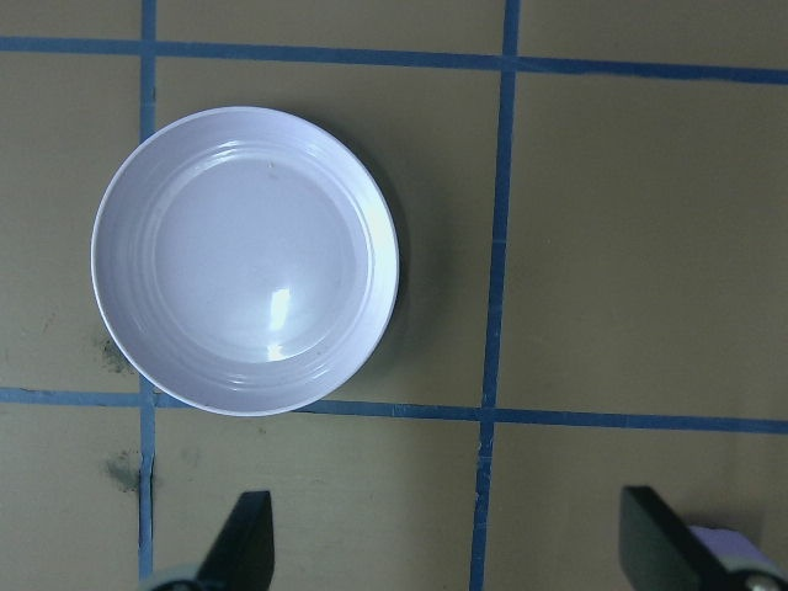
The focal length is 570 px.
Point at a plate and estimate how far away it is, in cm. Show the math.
Pixel: (248, 259)
Edges: (91, 261), (399, 261)
Apparent size = 399 − 91 = 308 px
Physical size ≈ 20.1 cm
Depth = focal length × physical size ÷ apparent size = 570 × 20.1 ÷ 308 = 37.2 cm
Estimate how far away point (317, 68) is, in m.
0.384
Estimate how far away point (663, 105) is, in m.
0.384
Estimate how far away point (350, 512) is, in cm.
41.2
